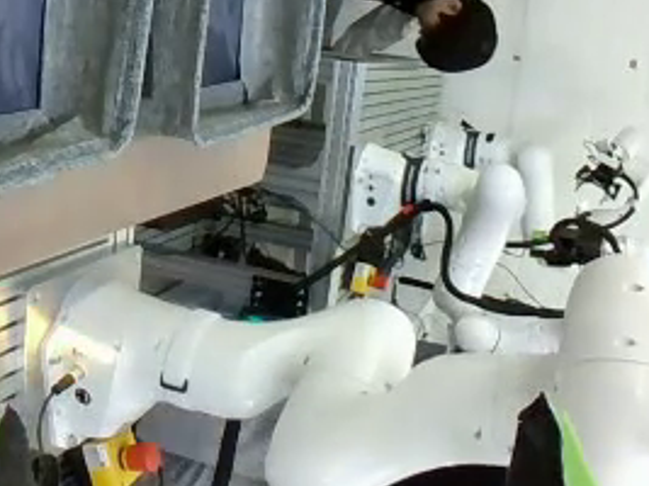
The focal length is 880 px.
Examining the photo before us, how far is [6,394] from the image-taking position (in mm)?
933

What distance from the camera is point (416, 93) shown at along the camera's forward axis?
2552 millimetres

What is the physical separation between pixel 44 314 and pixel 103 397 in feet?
0.384

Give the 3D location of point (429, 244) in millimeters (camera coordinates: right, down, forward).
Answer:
(284, 4, 2375)

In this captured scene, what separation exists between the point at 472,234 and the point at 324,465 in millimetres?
1200

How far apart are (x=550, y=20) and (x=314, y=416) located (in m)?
2.911

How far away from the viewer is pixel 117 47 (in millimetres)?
649

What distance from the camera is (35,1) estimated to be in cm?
61.5

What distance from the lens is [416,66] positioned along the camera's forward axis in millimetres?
2530

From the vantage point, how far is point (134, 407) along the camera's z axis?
992 mm

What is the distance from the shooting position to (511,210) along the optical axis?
6.422 ft

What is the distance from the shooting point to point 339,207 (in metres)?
2.069

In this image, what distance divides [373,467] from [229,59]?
18.06 inches

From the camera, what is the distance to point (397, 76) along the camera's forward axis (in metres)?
2.338

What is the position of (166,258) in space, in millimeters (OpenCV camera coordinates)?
(-418, 43, 2317)

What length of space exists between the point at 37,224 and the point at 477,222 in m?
1.408

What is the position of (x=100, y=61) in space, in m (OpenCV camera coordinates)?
(-0.172, -0.141, 0.658)

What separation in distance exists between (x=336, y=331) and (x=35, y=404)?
36.1 centimetres
